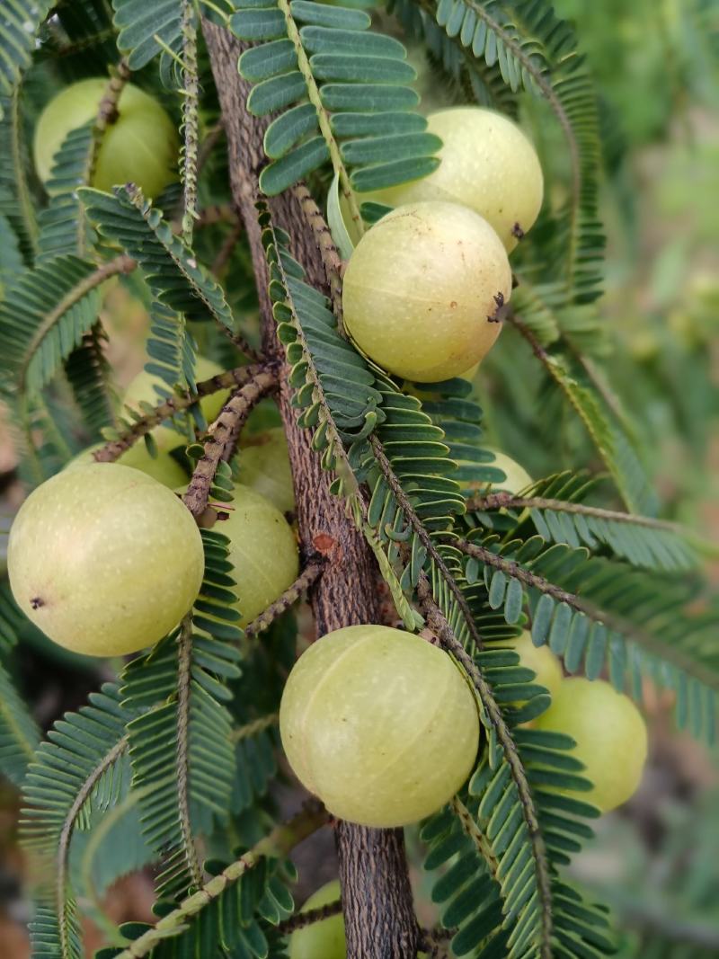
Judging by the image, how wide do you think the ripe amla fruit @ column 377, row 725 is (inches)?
1.2 inches
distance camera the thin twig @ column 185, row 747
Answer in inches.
8.5 inches
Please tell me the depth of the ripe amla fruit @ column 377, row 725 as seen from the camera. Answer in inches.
8.0 inches
